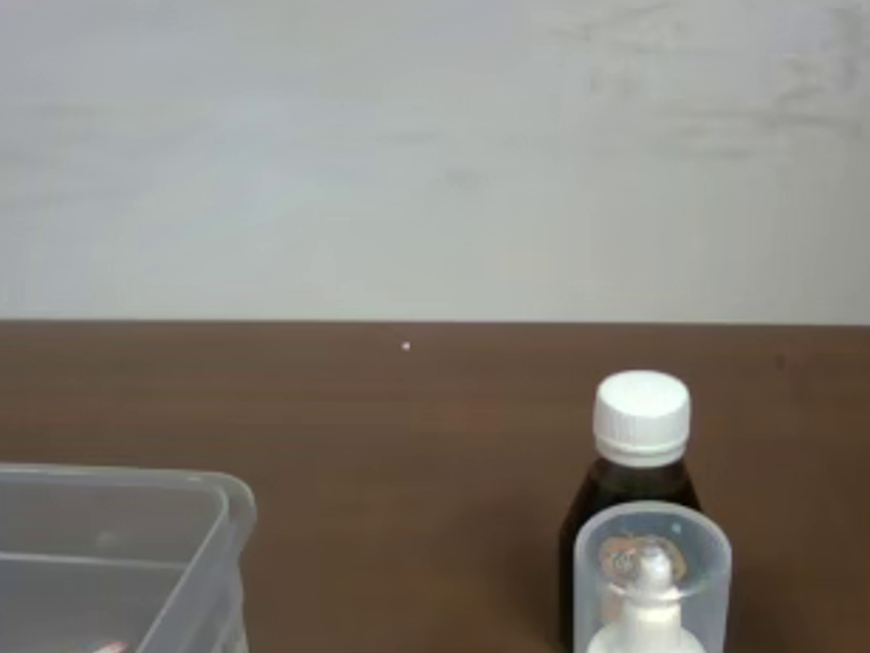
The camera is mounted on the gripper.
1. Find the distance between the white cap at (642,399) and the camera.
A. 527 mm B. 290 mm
B.
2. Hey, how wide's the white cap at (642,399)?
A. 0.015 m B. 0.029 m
B.
